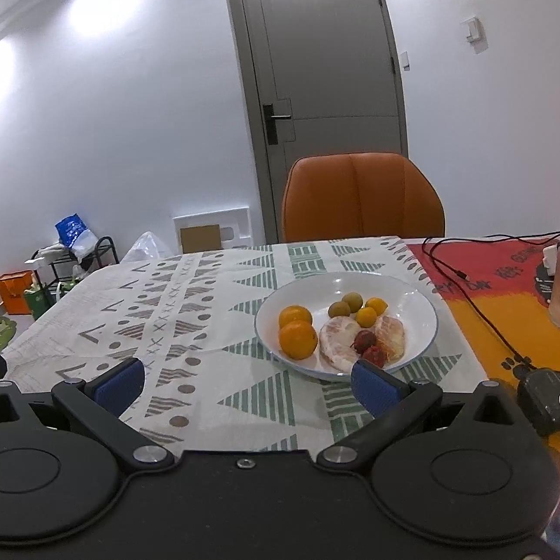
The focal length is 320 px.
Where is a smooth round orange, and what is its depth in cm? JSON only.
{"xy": [297, 336], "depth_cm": 32.3}
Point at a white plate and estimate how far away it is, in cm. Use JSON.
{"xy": [317, 291], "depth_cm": 42.0}
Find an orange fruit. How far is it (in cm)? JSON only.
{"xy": [365, 317], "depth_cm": 35.8}
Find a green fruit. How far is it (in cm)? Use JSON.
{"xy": [353, 299], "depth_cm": 38.8}
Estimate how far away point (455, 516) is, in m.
0.03
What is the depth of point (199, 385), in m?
0.33
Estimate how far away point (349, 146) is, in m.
1.61
